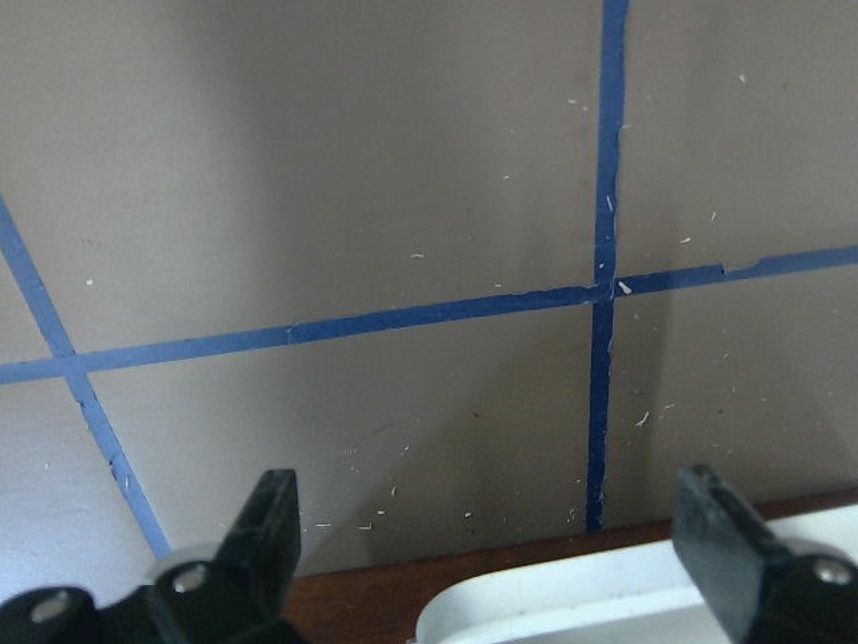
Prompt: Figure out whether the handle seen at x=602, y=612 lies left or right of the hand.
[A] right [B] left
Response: A

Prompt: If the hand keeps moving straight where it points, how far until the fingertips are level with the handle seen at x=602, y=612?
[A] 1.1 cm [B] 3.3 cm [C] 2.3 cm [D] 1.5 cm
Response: B

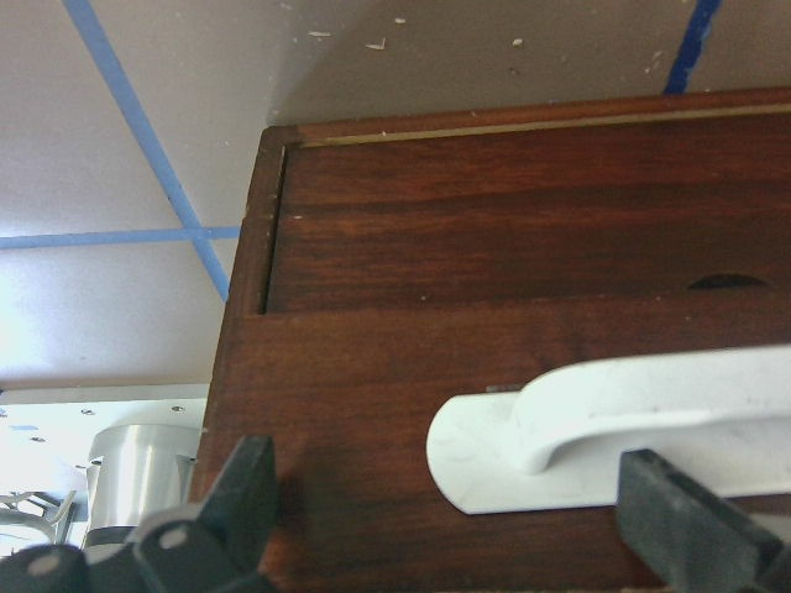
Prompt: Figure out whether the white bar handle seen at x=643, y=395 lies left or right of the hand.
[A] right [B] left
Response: A

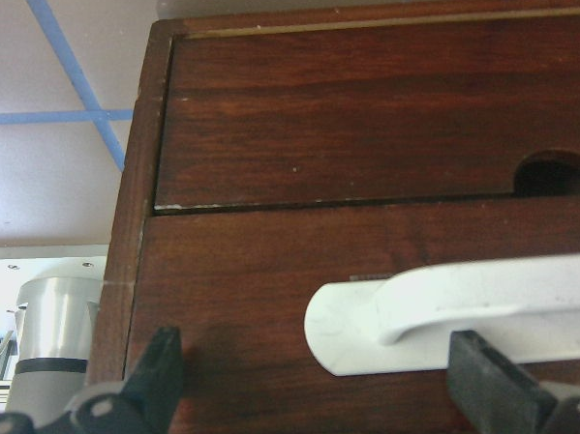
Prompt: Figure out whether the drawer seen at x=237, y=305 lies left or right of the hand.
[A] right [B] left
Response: B

